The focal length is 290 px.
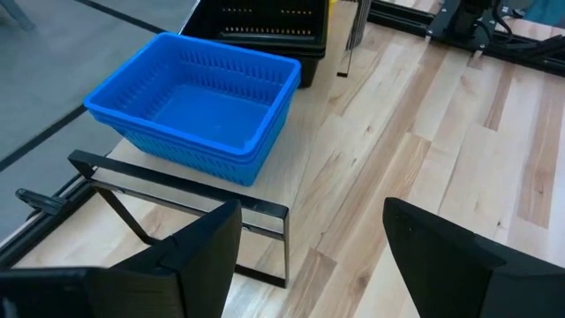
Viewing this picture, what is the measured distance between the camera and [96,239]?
39.1 cm

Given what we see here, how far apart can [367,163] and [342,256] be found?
15.8 cm

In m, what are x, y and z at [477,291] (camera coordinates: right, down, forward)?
(0.041, 0.028, 0.061)

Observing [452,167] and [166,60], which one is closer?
[166,60]

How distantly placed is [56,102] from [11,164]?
18.03 inches

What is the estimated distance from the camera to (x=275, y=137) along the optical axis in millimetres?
284

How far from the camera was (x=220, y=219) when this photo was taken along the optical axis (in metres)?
0.085

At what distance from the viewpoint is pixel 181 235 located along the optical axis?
75 mm

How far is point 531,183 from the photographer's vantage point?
1.414 feet

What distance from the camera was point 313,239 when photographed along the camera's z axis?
0.387 m

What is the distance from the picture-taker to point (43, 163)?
4.821 ft

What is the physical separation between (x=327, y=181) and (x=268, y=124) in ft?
0.753

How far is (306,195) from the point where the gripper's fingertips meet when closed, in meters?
0.319

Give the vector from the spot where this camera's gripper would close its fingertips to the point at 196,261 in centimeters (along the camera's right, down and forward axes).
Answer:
(-3.1, 0.4, -4.2)

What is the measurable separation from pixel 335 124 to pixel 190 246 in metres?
0.459

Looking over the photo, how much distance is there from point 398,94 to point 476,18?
247mm

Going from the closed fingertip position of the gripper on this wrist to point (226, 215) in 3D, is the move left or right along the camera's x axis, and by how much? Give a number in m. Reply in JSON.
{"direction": "left", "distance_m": 0.029}

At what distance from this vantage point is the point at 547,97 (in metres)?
0.538

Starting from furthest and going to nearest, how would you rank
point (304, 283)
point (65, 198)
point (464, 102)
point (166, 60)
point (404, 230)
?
1. point (464, 102)
2. point (65, 198)
3. point (304, 283)
4. point (166, 60)
5. point (404, 230)

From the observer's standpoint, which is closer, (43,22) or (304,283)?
(304,283)

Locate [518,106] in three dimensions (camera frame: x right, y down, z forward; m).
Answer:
(0.435, -0.103, 0.526)

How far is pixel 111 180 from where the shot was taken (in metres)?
0.274

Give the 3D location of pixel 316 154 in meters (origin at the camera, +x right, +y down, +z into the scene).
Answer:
(0.051, -0.013, 0.470)

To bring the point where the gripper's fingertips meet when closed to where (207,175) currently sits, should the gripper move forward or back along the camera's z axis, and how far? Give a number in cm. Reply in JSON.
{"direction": "forward", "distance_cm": 16.7}

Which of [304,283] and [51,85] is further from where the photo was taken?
[51,85]

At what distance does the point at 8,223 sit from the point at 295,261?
5.163ft

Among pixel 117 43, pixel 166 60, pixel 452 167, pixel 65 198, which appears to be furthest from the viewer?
pixel 117 43
